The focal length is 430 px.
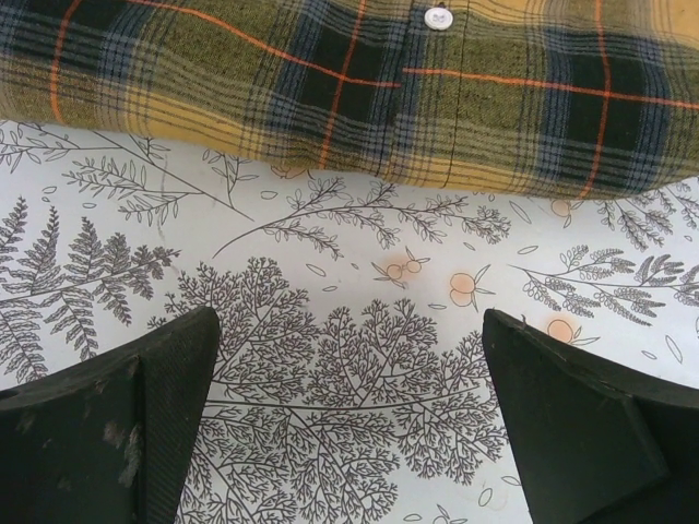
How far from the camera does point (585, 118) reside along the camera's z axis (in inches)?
6.85

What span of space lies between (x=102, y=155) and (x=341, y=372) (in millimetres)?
135

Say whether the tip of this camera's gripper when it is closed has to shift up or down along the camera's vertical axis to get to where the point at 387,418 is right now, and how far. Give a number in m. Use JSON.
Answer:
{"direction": "down", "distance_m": 0.041}

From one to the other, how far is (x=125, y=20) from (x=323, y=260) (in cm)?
11.7

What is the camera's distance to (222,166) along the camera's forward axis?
18.6 centimetres

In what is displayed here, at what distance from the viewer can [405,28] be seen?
7.49 inches

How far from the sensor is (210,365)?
5.50 inches

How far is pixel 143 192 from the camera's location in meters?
0.177

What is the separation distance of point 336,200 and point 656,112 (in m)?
0.136

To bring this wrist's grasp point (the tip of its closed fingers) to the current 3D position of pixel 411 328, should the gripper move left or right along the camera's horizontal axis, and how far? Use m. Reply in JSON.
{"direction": "right", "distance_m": 0.026}

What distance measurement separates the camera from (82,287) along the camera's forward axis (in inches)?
6.41

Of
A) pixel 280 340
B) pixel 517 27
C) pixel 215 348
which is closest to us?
pixel 215 348

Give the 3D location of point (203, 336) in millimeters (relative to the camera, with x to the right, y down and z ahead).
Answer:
(-44, 23, 133)

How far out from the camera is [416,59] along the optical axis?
0.597ft

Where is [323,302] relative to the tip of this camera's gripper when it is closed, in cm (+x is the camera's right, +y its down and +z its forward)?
(-1.0, -0.2, 2.5)

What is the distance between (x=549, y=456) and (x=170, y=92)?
0.544 feet

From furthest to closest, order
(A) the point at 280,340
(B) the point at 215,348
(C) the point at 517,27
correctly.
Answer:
(C) the point at 517,27, (A) the point at 280,340, (B) the point at 215,348

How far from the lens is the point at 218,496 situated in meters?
0.149

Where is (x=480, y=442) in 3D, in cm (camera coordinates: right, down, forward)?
(5.3, 7.1, 16.7)

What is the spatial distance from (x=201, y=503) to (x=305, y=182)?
5.14 inches

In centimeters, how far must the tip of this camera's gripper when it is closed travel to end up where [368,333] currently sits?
2.7

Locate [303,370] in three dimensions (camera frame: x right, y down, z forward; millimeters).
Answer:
(-16, 42, 166)

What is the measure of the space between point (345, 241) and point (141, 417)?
109 millimetres

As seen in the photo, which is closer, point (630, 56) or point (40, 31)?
point (40, 31)

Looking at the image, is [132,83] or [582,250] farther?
[582,250]

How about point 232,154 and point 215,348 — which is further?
point 232,154

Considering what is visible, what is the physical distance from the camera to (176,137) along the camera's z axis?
166mm
